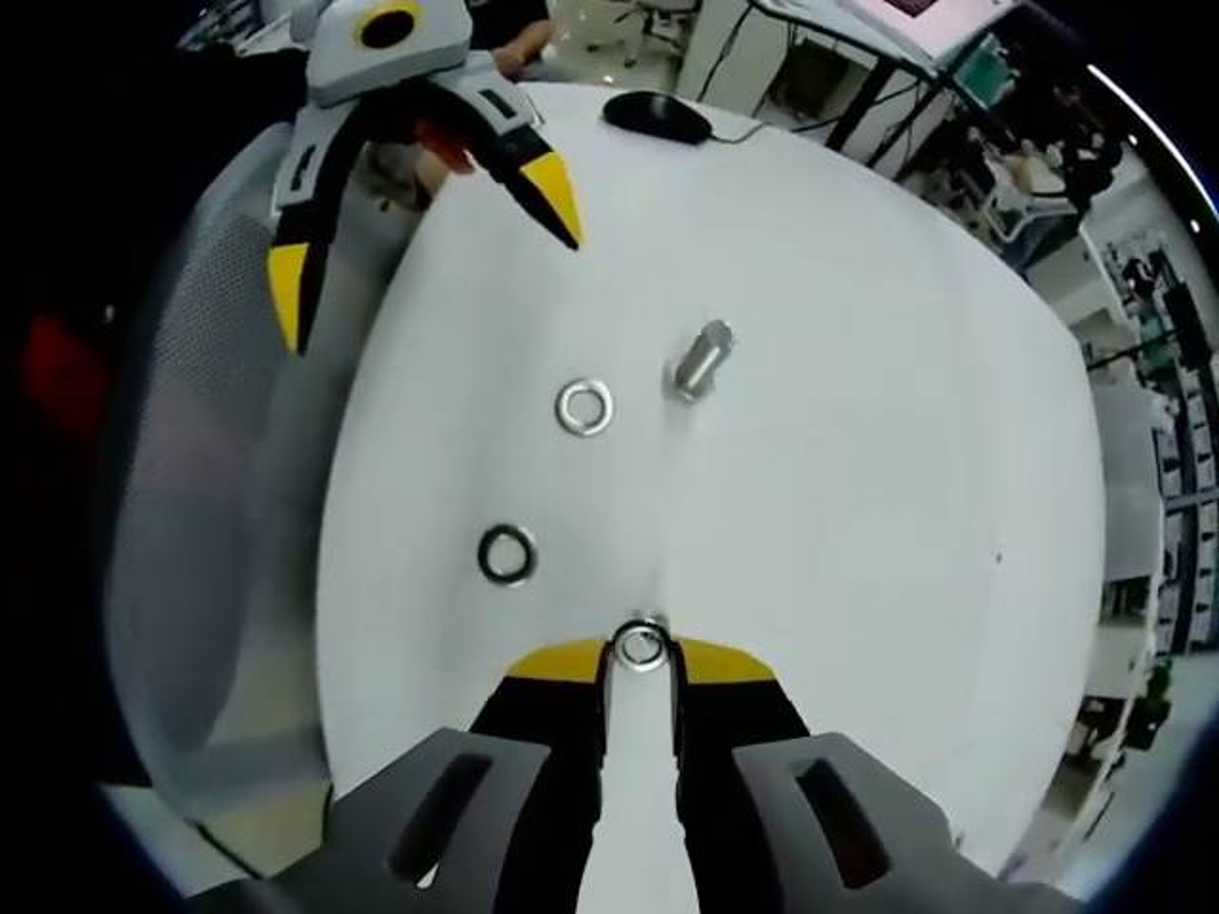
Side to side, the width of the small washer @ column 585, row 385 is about 4 centimetres.
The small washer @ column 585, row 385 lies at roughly 24 centimetres from the camera.
